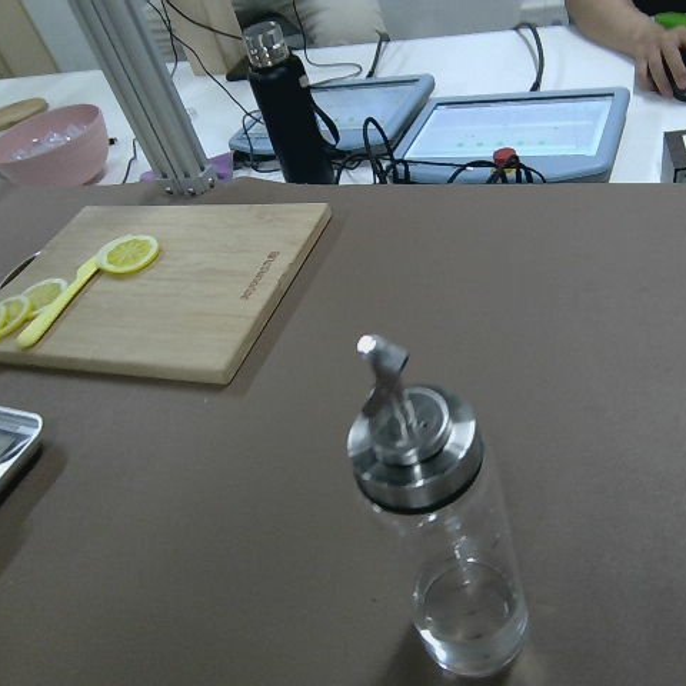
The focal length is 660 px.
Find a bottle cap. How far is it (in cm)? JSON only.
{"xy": [416, 450], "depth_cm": 24.9}
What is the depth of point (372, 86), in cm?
110.0
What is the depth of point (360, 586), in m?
0.392
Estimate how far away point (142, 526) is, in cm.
45.7
